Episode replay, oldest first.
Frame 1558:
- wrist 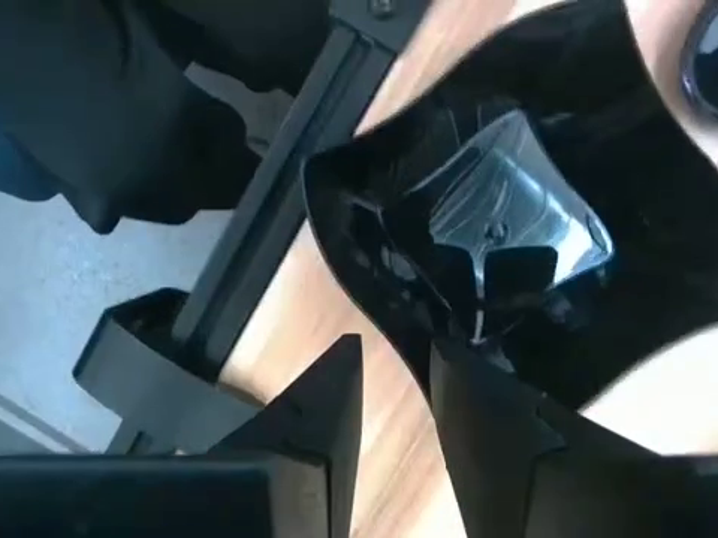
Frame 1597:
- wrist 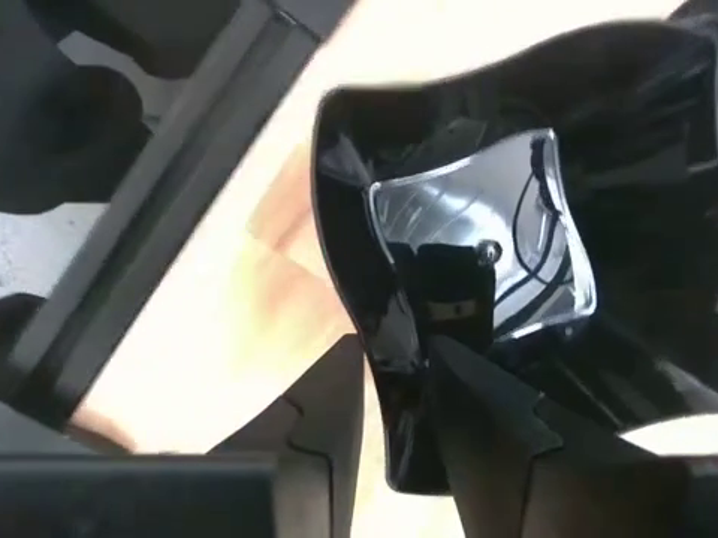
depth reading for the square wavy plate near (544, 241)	0.110 metres
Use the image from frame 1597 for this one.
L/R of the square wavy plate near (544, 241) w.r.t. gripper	right
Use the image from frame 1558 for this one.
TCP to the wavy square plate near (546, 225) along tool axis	0.034 metres
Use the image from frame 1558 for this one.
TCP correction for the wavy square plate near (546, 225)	right: 0.043 metres, up: 0.022 metres
